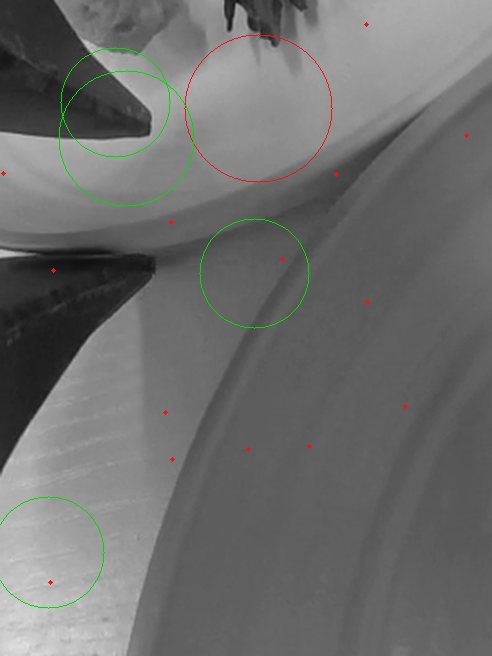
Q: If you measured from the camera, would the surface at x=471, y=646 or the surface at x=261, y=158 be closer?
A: the surface at x=471, y=646
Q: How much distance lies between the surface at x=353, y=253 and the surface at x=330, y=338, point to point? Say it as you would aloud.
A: twelve millimetres
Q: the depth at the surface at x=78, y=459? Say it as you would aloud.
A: one hundred forty-six millimetres
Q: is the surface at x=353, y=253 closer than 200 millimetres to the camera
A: yep
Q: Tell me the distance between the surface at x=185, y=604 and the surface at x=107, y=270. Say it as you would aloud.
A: forty-seven millimetres
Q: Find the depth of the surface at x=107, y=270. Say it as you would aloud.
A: one hundred nineteen millimetres
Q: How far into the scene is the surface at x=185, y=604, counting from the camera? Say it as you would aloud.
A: one hundred five millimetres
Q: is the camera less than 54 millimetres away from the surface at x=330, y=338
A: nope
